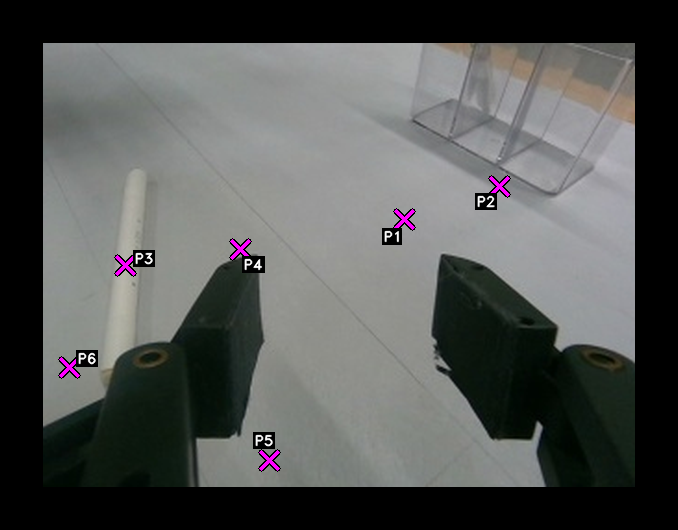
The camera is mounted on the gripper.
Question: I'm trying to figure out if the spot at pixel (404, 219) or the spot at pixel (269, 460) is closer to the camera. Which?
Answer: The spot at pixel (269, 460).

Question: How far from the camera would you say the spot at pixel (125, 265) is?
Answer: 19.6 centimetres.

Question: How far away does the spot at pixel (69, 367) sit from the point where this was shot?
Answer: 17.0 centimetres.

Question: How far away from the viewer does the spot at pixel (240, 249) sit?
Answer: 22.3 centimetres.

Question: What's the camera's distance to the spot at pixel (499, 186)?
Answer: 27.4 centimetres.

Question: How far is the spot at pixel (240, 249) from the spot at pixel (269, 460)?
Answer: 11.4 centimetres.

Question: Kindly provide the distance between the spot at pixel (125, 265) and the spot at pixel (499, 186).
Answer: 23.3 centimetres.

